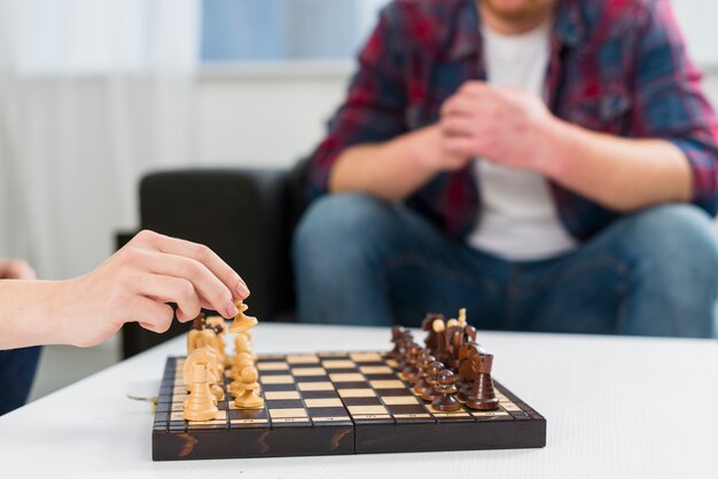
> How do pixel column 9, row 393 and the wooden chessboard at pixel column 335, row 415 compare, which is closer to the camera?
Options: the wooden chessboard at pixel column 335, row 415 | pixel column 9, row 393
the wooden chessboard at pixel column 335, row 415
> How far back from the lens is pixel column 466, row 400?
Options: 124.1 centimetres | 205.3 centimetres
124.1 centimetres
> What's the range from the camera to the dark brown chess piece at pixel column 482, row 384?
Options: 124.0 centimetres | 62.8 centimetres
124.0 centimetres
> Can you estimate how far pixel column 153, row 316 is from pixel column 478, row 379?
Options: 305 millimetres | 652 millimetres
305 millimetres
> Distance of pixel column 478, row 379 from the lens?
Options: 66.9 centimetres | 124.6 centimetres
124.6 centimetres
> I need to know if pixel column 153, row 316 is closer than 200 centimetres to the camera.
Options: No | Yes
Yes
